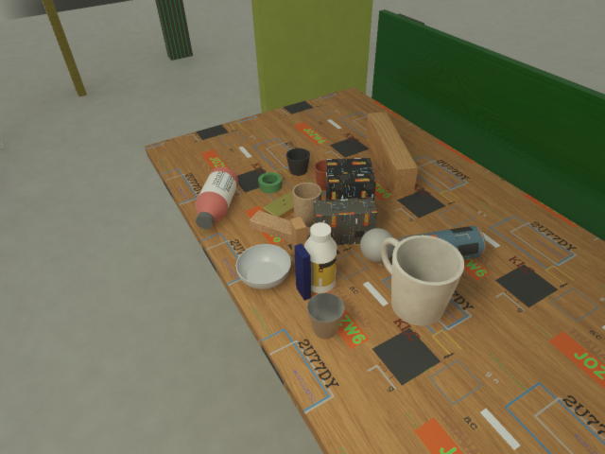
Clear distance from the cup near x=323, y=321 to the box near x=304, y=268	3.4 centimetres
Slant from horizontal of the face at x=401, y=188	90°
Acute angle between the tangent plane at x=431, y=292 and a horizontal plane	86°
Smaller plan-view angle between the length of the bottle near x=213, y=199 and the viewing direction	9°
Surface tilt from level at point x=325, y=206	0°
